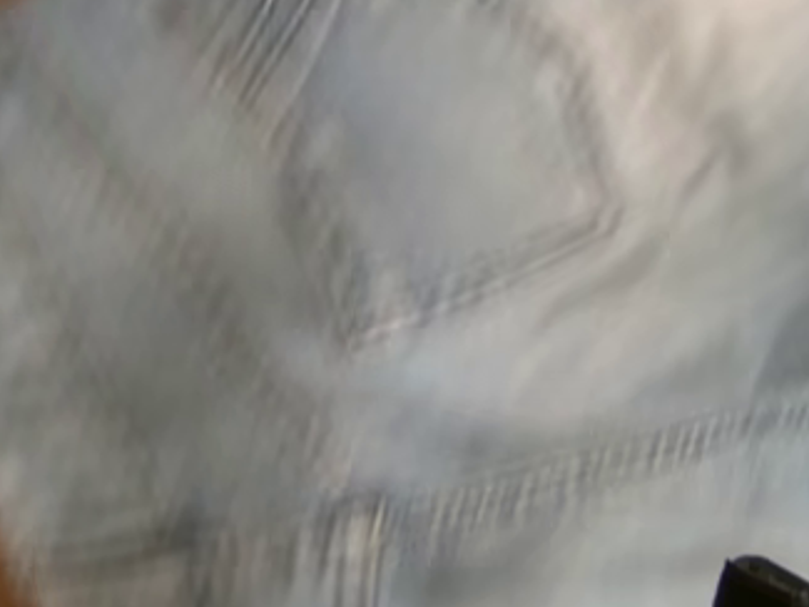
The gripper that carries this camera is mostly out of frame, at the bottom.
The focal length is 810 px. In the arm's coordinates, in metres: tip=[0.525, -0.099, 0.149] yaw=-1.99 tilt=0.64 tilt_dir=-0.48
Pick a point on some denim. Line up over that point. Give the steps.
Denim: pixel (469, 235)
Going straight down, the gripper lands at: (323, 504)
Gap right in the image ~ 0.045 m
Gap up in the image ~ 0.085 m
Image right, in the arm's axes = (cos(yaw), sin(yaw)) = (cos(-1.99), sin(-1.99)) = (-0.407, -0.913)
Image up, in the arm's axes = (-sin(yaw), cos(yaw)) = (0.913, -0.407)
Move = gap right * image right + gap up * image up = 0.045 * (-0.407, -0.913) + 0.085 * (0.913, -0.407) = (0.059, -0.076) m
Target = tip + move = (0.525, -0.099) + (0.059, -0.076) = (0.584, -0.175) m
Distance to move = sqrt(0.059**2 + (-0.076)**2) = 0.096 m
Lined up before the move (within 0.02 m)? 0.096 >= 0.02, so no
